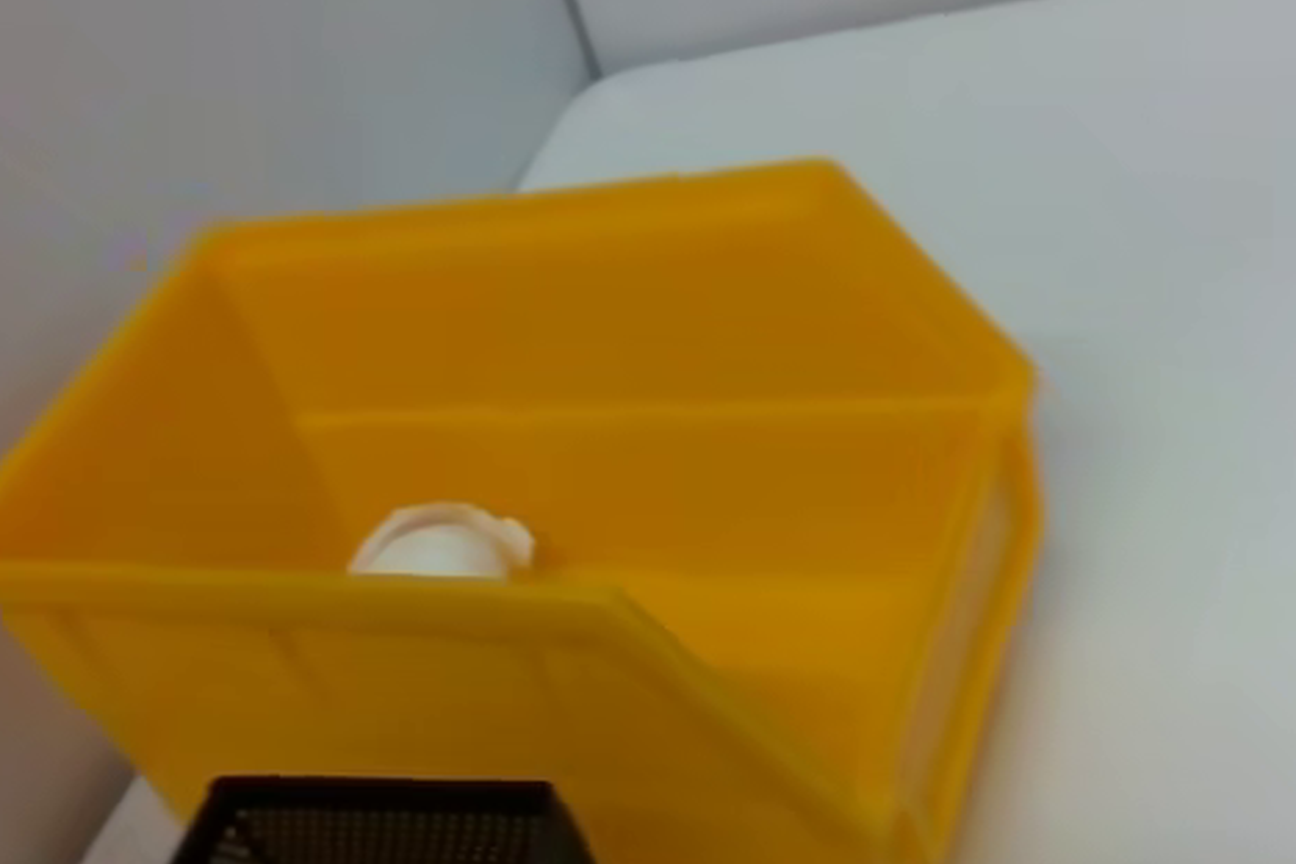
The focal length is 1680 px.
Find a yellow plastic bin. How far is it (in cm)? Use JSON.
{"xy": [743, 414], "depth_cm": 42.2}
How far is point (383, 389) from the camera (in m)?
0.468
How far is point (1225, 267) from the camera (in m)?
0.495
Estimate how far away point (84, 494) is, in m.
0.421
